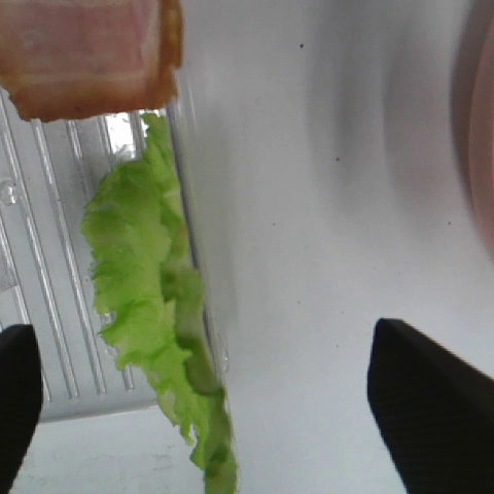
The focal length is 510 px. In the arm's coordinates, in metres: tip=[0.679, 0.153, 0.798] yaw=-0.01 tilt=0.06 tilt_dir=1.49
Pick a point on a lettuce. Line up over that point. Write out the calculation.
Lettuce: at (147, 282)
Going straight down, the gripper lands at: (203, 357)
Error right in the image ≈ -0.019 m
Error up in the image ≈ -0.007 m, after correcting for the viewing angle (in raw pixels, the point is above the landing spot)
Image right, in the arm's axes = (cos(yaw), sin(yaw)) = (cos(-0.01), sin(-0.01)) = (1.000, -0.010)
Image up, in the arm's axes = (-sin(yaw), cos(yaw)) = (0.010, 1.000)
Move = error right × image right + error up × image up = -0.019 × (1.000, -0.010) + (-0.007) × (0.010, 1.000) = (-0.019, -0.007) m
Goal = tip + move = (0.679, 0.153) + (-0.019, -0.007) = (0.660, 0.146) m
Distance to move = √((-0.019)² + (-0.007)²) = 0.02025 m
Lined up already (within 0.02 m)? 0.02025 ≥ 0.02, so no
